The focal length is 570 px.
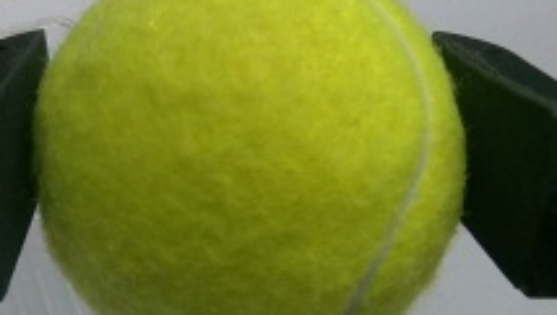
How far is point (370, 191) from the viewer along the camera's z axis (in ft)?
0.27

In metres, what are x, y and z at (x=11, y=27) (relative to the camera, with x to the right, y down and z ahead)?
(-0.159, -0.077, 0.315)

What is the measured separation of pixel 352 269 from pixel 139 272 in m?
0.03

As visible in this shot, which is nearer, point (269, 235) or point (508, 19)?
point (269, 235)

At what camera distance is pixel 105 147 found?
8.1 cm

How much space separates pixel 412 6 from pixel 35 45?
34.3 cm

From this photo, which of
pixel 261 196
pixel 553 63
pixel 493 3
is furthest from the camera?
pixel 493 3

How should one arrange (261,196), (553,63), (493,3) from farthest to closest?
(493,3) → (553,63) → (261,196)

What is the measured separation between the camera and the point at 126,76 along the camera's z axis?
0.08 m

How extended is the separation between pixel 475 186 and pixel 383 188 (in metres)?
0.03

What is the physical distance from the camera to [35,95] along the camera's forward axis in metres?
0.10

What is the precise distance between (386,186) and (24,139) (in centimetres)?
5.9

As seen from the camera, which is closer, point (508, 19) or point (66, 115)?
point (66, 115)

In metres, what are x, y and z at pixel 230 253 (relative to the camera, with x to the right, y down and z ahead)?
(-0.007, 0.013, 0.079)

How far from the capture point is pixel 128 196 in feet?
0.26

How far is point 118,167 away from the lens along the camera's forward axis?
0.263ft

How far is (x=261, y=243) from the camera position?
79 mm

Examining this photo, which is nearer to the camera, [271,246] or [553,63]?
[271,246]

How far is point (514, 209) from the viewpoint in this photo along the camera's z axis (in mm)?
92

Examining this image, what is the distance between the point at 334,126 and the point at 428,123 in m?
0.02

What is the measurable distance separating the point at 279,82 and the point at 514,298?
239mm

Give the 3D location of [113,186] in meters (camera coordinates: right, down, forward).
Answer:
(-0.024, 0.004, 0.081)

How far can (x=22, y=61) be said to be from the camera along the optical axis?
9.0 cm
